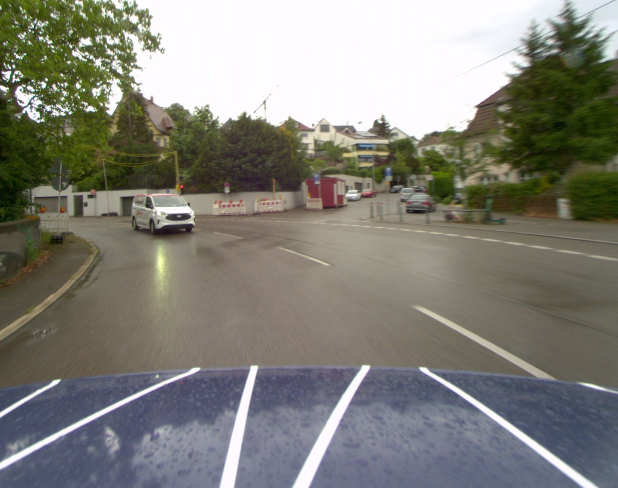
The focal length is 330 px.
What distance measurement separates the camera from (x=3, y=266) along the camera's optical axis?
557 cm

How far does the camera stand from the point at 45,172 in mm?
12690

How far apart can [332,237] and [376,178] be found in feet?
187

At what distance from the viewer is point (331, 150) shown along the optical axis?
74887 mm

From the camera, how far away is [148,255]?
392 inches

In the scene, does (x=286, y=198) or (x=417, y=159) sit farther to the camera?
(x=417, y=159)

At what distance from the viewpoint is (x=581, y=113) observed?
65.0 ft

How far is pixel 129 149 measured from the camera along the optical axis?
31.4 meters

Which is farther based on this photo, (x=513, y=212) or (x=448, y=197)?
(x=448, y=197)

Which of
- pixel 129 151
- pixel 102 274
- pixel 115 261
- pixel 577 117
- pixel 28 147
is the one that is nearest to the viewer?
pixel 102 274

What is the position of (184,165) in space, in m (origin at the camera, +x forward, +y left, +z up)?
(31.57, 12.94, 7.95)

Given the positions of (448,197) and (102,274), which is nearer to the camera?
(102,274)

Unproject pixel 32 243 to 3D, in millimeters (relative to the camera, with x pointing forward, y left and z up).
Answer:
(7336, 6978, -45)

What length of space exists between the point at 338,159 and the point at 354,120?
4836 centimetres

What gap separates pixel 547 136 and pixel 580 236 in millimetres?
12533

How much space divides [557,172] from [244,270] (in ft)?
83.7

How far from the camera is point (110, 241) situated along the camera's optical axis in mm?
13256

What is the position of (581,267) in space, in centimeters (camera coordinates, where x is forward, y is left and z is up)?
(769, -527, -39)

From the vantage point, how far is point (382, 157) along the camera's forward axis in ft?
244

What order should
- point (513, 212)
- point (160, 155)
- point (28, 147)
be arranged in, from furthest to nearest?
point (160, 155)
point (513, 212)
point (28, 147)

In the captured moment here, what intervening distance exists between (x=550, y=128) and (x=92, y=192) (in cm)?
3842

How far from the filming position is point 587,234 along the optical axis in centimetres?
1266

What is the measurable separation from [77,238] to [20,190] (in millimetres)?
3594
